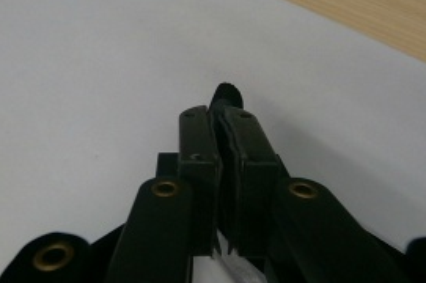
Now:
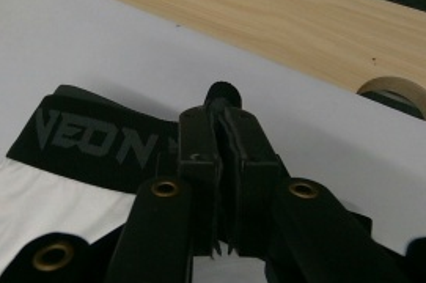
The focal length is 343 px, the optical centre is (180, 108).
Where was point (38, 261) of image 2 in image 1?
on the gripper
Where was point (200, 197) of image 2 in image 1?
on the gripper
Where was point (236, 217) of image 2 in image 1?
on the gripper
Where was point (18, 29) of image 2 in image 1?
[335, 135]
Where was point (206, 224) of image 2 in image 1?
on the gripper
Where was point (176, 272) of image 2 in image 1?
on the gripper
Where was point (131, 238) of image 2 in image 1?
on the gripper
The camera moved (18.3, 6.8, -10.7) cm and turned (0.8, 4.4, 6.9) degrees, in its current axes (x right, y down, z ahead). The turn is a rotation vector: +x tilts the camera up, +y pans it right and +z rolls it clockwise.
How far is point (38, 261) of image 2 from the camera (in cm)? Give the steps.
Same point in image 1: it moves with the camera, so can't triangulate
Estimated depth ≈ 5.7 cm
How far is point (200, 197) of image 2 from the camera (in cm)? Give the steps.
Same point in image 1: it moves with the camera, so can't triangulate
Estimated depth ≈ 7.8 cm
